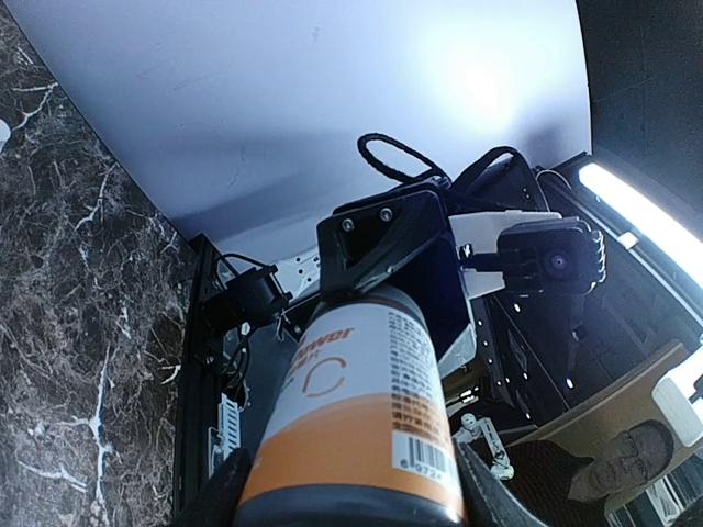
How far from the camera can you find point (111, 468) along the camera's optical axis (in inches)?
10.97

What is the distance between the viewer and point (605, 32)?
2.003 metres

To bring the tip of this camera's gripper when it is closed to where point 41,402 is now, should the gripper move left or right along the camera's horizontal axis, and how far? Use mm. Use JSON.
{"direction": "left", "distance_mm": 267}

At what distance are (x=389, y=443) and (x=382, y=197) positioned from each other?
0.141m

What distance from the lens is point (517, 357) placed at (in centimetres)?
572.2

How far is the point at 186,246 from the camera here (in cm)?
65.5

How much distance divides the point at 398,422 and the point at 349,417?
0.40 inches

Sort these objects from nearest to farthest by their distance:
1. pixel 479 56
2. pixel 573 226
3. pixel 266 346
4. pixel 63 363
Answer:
pixel 573 226 → pixel 63 363 → pixel 479 56 → pixel 266 346

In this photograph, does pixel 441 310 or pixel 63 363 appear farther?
pixel 63 363

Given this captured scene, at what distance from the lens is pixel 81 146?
452 mm

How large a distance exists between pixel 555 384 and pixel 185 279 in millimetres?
5703

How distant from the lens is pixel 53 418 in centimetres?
24.7

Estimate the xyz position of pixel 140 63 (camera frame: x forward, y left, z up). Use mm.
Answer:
(510, 341, 341)

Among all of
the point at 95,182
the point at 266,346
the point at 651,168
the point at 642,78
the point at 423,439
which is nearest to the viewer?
the point at 423,439

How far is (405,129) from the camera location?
69.3 centimetres

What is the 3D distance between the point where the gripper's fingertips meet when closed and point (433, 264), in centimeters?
12.5

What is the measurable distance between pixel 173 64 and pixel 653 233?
870mm

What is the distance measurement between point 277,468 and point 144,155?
693 millimetres

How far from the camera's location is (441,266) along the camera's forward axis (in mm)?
194

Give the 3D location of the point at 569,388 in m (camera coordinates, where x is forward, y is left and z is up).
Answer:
(4.386, -3.149, -1.698)

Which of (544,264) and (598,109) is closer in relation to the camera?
(544,264)

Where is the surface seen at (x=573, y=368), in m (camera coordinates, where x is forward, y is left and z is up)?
(4.247, -3.086, -1.370)

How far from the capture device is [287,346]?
34.96 inches

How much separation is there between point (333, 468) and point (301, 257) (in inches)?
20.32

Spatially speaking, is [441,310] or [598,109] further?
[598,109]

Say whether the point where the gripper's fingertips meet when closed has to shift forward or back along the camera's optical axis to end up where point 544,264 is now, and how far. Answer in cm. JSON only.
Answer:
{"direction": "forward", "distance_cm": 7.4}

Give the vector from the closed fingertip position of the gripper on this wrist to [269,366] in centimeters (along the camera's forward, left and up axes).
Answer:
(65.1, 15.0, -15.2)
